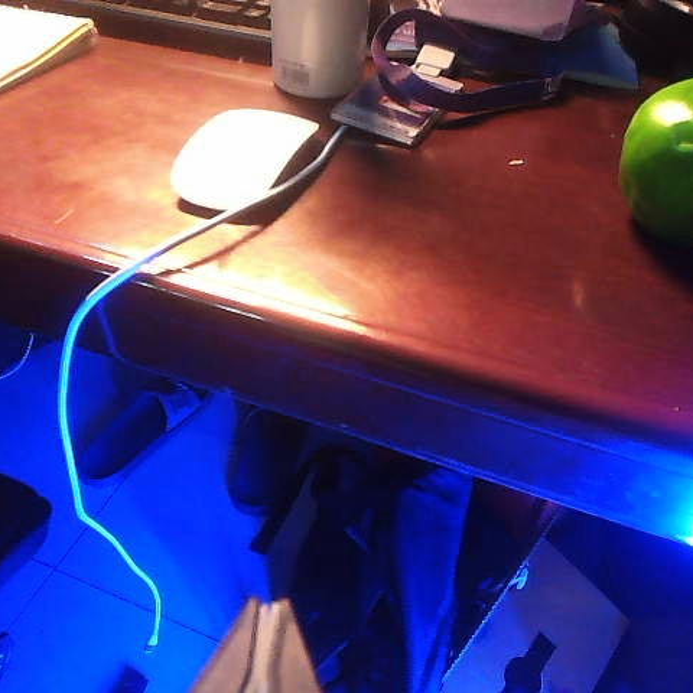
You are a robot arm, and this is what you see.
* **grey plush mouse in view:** no
